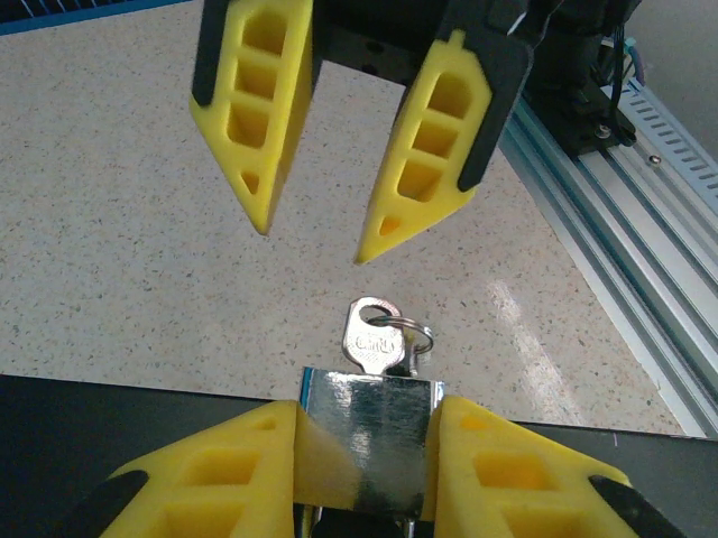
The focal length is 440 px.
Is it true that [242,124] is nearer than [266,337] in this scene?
Yes

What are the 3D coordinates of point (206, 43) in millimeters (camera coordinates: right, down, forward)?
(-38, -57, 109)

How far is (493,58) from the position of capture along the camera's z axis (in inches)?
4.35

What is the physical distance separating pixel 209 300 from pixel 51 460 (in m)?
0.22

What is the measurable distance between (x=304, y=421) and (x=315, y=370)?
0.01 meters

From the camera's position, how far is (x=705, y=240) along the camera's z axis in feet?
1.15

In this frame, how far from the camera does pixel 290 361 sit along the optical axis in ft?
1.00

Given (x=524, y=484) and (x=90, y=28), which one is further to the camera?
(x=90, y=28)

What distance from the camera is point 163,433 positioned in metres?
0.11

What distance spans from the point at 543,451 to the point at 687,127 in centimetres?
48.0

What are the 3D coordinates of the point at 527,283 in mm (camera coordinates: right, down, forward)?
(129, 11, 332)

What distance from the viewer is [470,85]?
11.2cm

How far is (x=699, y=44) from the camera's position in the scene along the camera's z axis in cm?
46.5

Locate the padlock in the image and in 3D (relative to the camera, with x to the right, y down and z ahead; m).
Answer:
[368, 455], at (0.002, 0.036, 0.083)

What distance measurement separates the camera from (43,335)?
31.6 centimetres

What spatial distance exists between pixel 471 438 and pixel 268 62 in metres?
0.10

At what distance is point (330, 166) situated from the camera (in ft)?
1.29

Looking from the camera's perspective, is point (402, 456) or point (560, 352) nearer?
point (402, 456)

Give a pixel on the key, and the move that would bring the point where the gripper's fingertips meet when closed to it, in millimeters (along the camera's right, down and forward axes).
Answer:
(374,336), offset (2, -19, 2)
